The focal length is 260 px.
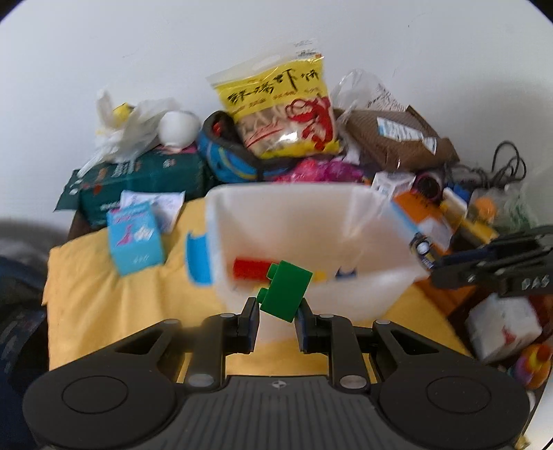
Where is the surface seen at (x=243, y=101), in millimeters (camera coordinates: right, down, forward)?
(-72, -323, 526)

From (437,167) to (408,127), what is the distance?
4.78 inches

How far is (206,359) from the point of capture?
0.228 ft

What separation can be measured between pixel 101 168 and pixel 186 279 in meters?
0.329

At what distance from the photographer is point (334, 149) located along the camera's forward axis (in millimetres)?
541

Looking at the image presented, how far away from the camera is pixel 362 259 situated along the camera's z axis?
43.7 centimetres

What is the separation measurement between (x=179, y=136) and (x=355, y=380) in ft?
1.809

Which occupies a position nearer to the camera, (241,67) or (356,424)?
(356,424)

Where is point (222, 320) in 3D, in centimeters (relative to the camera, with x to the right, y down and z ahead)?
(-2.1, 3.1, 9.8)

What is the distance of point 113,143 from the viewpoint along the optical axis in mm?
390

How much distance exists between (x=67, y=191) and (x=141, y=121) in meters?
0.232

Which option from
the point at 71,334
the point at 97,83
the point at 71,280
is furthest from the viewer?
the point at 97,83

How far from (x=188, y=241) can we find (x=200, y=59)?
0.466 m

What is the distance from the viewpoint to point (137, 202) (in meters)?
0.437

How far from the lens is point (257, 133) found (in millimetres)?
534

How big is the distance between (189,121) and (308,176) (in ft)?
0.936

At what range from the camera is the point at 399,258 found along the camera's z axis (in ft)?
1.135

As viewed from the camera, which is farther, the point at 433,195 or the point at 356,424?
the point at 433,195

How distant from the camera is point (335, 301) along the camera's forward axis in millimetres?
272

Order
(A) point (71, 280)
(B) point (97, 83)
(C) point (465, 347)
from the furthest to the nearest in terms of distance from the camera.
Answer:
(B) point (97, 83), (C) point (465, 347), (A) point (71, 280)

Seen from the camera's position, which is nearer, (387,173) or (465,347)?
(465,347)

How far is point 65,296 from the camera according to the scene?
283 millimetres

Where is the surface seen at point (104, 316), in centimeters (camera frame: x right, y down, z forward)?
(-24.0, 10.3, 29.3)
